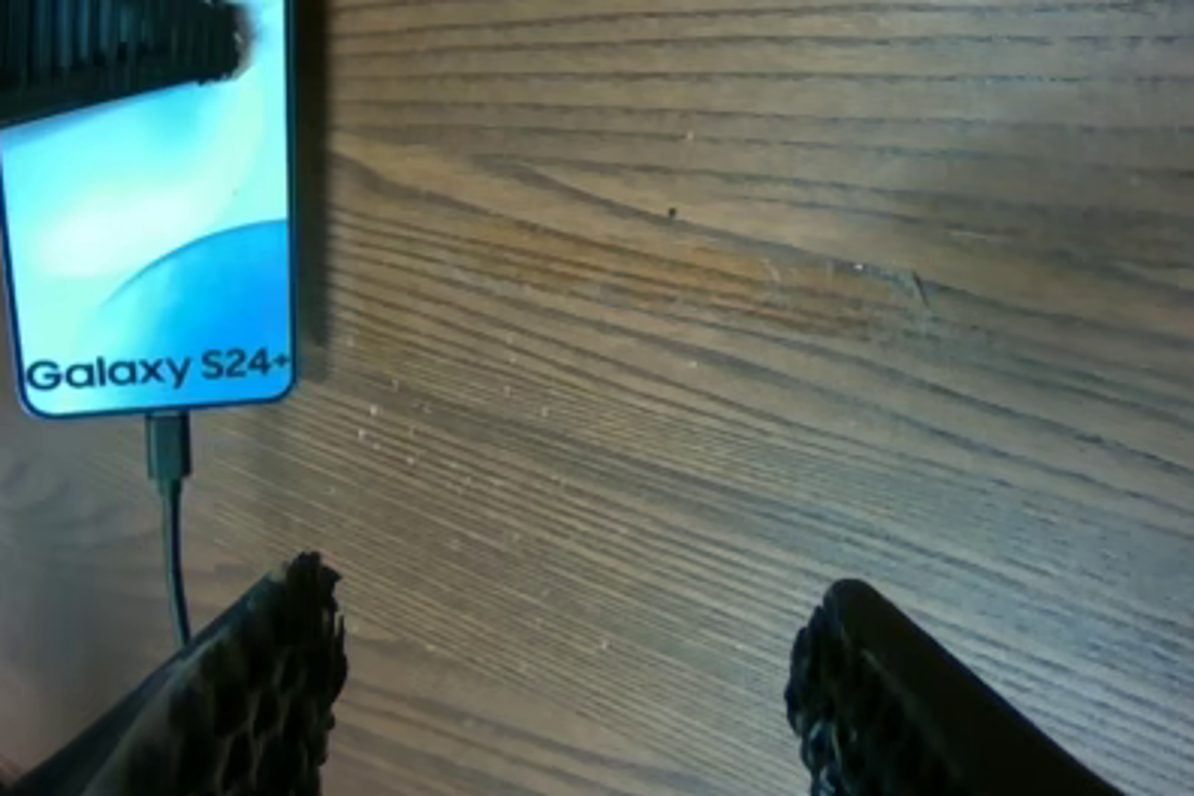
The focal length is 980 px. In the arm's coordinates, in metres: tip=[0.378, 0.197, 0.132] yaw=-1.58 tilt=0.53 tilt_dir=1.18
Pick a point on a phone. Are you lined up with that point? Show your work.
Phone: pixel (140, 179)
Where the gripper would land: (903, 294)
Error right in the image ~ -0.190 m
Error up in the image ~ 0.017 m
Image right, in the arm's axes = (cos(yaw), sin(yaw)) = (cos(-1.58), sin(-1.58)) = (-0.009, -1.000)
Image up, in the arm's axes = (-sin(yaw), cos(yaw)) = (1.000, -0.009)
Move = error right * image right + error up * image up = -0.190 * (-0.009, -1.000) + 0.017 * (1.000, -0.009) = (0.019, 0.190) m
New position = tip + move = (0.378, 0.197) + (0.019, 0.190) = (0.397, 0.387) m
Length of the move = sqrt(0.019**2 + 0.190**2) = 0.191 m
Lined up (within 0.02 m)? 0.191 >= 0.02, so no
